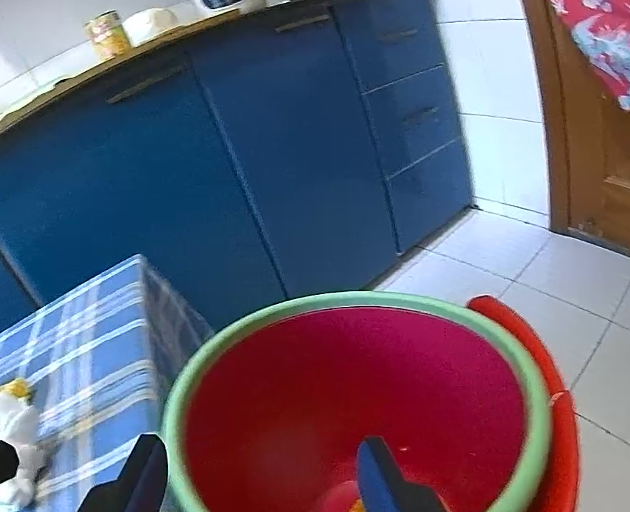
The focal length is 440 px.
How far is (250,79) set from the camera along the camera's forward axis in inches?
33.23

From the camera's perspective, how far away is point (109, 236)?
0.743 m

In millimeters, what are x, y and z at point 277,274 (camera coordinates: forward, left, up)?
(1008, 85, -43)

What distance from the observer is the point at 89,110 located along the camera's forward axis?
2.181ft

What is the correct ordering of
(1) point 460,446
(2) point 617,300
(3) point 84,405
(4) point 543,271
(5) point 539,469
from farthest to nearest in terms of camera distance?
1. (4) point 543,271
2. (2) point 617,300
3. (1) point 460,446
4. (3) point 84,405
5. (5) point 539,469

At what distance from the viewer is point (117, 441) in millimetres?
255

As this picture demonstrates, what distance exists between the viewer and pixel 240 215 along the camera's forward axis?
90.8cm

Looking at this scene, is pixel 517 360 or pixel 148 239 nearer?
pixel 517 360

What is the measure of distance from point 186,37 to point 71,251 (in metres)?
0.455

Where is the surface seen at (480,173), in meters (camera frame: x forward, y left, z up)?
(1.360, -0.547, 0.286)

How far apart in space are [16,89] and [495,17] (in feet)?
4.290

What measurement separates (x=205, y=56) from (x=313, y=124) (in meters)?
0.296

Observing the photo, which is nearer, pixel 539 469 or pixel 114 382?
pixel 539 469

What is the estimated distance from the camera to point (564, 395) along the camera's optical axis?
0.254m

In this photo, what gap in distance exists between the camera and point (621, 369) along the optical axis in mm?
765

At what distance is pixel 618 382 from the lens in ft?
2.435

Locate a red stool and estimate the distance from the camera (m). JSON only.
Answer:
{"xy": [564, 431], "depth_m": 0.235}

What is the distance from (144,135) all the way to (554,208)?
112.2cm
